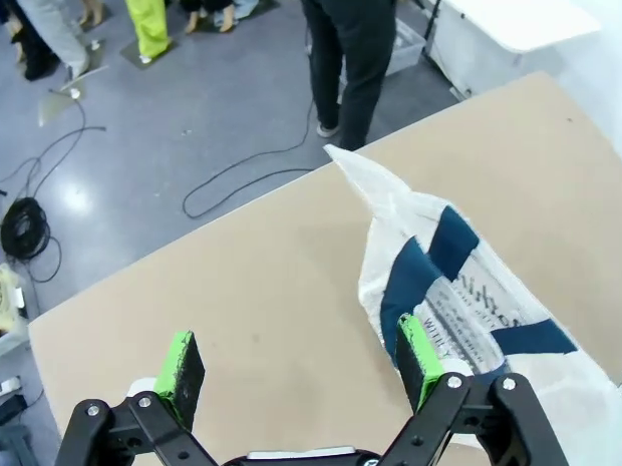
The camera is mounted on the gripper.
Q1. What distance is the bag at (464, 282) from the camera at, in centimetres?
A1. 29.7 centimetres

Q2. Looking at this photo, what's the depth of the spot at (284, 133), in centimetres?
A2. 168.1 centimetres

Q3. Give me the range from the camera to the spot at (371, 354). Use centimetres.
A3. 46.0 centimetres

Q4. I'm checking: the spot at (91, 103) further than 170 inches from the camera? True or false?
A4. false

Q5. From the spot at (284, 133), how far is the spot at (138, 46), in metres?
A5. 1.336 metres

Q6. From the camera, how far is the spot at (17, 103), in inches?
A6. 75.3 inches

